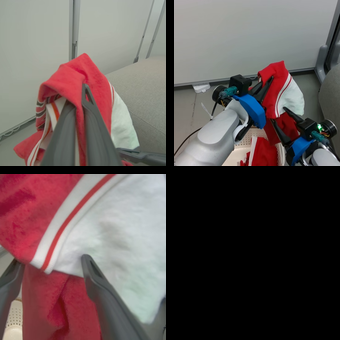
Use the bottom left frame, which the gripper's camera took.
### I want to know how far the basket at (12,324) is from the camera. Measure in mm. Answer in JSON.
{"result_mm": 491}

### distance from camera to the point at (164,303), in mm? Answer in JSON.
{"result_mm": 787}

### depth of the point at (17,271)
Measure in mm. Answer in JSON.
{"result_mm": 79}

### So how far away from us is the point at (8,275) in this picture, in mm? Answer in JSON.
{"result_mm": 76}

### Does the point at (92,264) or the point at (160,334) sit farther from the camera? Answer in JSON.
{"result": "point at (160,334)"}

